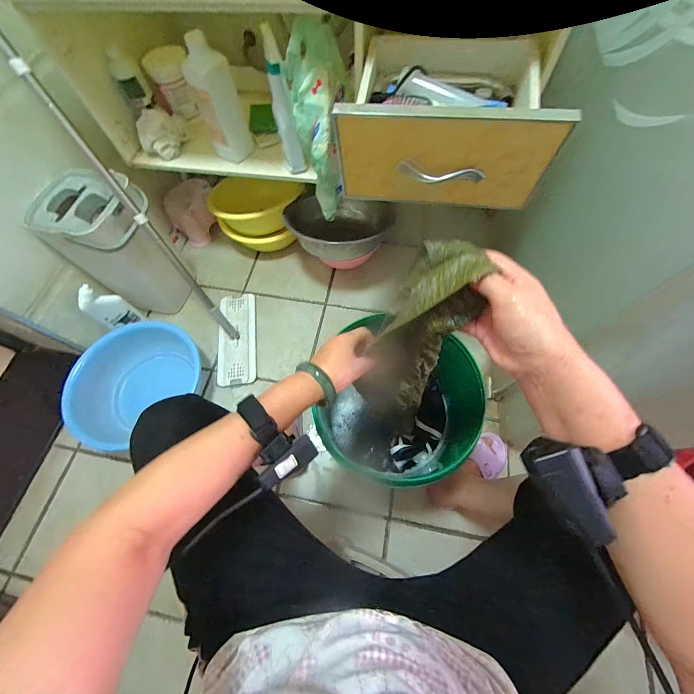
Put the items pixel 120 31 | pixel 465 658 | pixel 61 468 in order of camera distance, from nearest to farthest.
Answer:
pixel 465 658
pixel 120 31
pixel 61 468

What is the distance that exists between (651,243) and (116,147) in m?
1.179

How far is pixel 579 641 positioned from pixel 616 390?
1.177ft

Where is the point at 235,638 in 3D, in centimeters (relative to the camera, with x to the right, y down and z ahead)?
(-13.5, 35.3, 36.6)

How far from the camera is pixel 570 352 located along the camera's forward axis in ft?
0.765

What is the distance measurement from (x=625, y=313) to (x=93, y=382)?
1.227m

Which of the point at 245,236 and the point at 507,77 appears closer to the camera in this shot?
the point at 507,77

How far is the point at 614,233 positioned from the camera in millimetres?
520

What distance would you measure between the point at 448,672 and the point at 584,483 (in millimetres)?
293

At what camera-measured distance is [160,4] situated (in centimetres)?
75.0

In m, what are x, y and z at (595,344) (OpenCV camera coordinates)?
(0.443, -0.004, 0.541)

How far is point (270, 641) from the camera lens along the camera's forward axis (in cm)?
34.3

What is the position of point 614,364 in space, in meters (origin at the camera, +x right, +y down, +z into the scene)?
(0.437, 0.028, 0.495)

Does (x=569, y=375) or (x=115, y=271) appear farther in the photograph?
(x=115, y=271)

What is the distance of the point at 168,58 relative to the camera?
80.1 cm

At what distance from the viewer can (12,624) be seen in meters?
0.188

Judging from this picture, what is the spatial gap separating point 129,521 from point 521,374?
0.347 meters

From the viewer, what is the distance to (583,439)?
0.228 meters

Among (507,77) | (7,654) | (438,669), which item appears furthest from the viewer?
(507,77)

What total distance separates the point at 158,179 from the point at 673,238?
4.482ft

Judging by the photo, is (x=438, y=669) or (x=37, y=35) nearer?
(x=438, y=669)

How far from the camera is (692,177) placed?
0.410 m

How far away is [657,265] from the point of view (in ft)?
1.463
